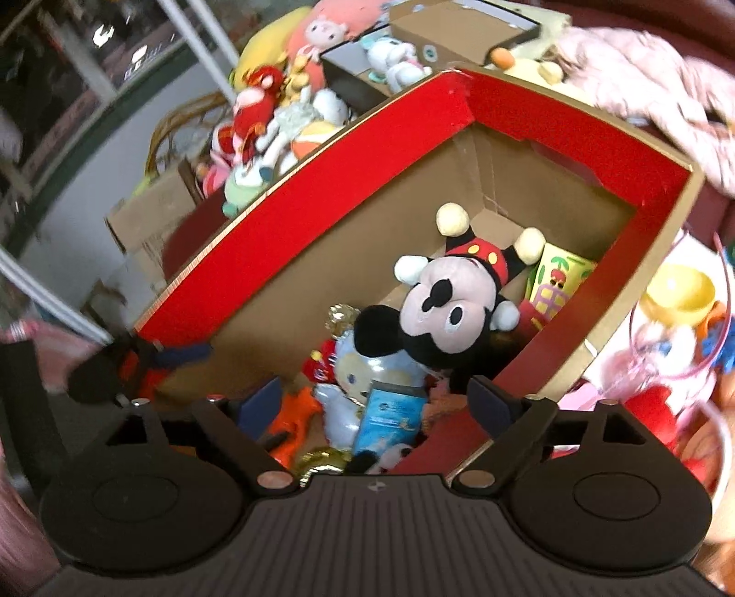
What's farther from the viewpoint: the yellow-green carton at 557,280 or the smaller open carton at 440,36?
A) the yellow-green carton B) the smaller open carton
B
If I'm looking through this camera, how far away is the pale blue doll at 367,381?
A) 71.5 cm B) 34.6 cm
B
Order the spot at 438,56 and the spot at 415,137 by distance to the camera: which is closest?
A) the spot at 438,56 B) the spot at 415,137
B
